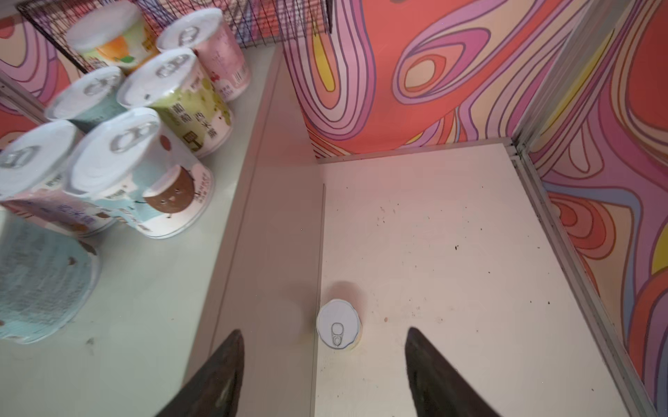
The forward distance from the fingertips along the gripper's axis to the pink can at [200, 32] is 8.7 inches.
To face the pink can at [200, 32] head-on, the hand should translate 4.5 inches to the left and 5.1 inches up.
